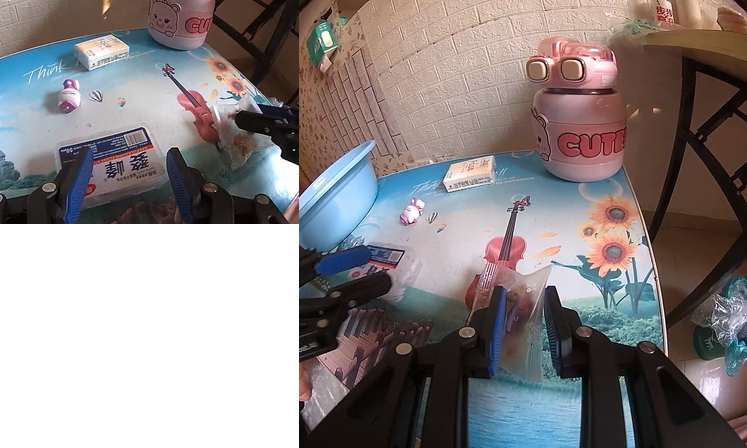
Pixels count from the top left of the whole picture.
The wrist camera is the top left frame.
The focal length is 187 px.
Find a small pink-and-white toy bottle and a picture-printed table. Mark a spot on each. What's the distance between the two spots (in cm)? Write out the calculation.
Small pink-and-white toy bottle: at (68, 100), depth: about 17.9 cm
Picture-printed table: at (9, 95), depth: about 19.6 cm
Difference in the image plane: about 8.8 cm
Depth difference = 19.6 - 17.9 = 1.7 cm
Straight-line distance = sqrt(difference in the image plane^2 + depth difference^2) = sqrt(8.8^2 + 1.7^2) = 9.0 cm
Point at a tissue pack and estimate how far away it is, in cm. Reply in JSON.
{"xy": [101, 50], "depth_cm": 22.8}
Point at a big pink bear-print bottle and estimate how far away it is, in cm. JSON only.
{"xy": [181, 10], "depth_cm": 23.0}
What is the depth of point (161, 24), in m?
0.257
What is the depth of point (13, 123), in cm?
17.0
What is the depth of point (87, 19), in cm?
65.5
